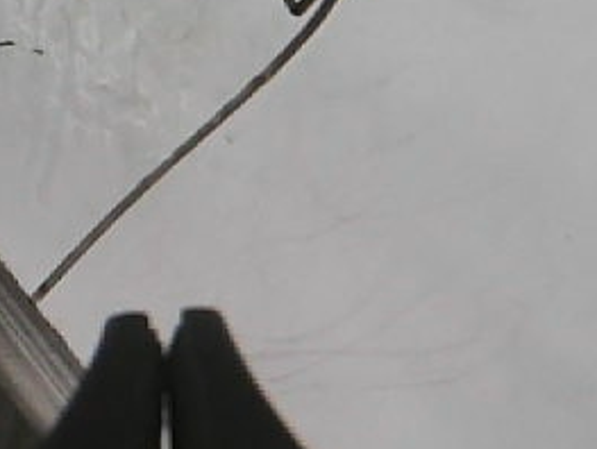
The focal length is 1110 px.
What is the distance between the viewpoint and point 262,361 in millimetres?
275

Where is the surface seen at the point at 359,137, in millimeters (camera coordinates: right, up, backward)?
(15, 22, -277)

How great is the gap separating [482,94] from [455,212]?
29 mm

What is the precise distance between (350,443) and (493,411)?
0.108ft

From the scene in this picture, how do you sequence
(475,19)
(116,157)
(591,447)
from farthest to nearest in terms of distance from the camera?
(116,157)
(475,19)
(591,447)

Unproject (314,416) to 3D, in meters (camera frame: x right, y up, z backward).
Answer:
(0.003, -0.044, -0.269)

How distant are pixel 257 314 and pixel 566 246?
0.242ft

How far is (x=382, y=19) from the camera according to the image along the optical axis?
0.28 m

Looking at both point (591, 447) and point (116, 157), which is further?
point (116, 157)

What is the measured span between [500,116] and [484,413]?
67mm

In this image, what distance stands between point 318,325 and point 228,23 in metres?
0.08

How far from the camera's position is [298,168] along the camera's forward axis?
281 millimetres

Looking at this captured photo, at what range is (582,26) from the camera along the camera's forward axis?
265mm

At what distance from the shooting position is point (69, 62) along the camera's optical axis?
12.12 inches

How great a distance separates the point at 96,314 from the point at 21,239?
32 mm

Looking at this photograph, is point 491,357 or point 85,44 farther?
point 85,44

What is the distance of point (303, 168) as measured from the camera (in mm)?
280

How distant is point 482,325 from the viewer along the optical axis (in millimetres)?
260

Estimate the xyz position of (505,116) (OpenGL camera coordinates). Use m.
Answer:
(0.048, 0.026, -0.267)

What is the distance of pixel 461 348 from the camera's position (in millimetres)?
261

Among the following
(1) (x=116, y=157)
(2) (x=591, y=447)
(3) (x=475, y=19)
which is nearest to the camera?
(2) (x=591, y=447)

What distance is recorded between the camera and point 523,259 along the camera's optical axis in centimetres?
26.0
